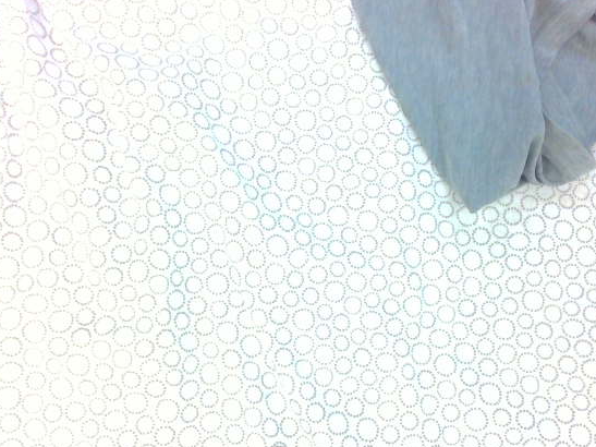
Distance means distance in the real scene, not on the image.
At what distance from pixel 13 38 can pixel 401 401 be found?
371 mm

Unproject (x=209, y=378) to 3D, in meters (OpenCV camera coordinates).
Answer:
(-0.062, 0.109, 0.466)

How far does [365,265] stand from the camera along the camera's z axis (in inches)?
18.18

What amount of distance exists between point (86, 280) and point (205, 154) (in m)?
0.12

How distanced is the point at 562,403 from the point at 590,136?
18.4 centimetres

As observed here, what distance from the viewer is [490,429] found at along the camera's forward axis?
457 millimetres

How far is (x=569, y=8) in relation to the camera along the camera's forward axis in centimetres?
43.4

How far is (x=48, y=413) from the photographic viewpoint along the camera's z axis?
47.2 centimetres

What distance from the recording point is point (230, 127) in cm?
46.6

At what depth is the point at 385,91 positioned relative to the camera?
1.515 ft

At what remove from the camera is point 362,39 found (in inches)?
18.19

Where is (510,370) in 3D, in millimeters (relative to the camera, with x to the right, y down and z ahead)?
(148, 102, 457)

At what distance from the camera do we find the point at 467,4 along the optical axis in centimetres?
44.3

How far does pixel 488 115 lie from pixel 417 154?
0.177 ft

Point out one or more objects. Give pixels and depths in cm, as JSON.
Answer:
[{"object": "clothes", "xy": [490, 70], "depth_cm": 43.9}]
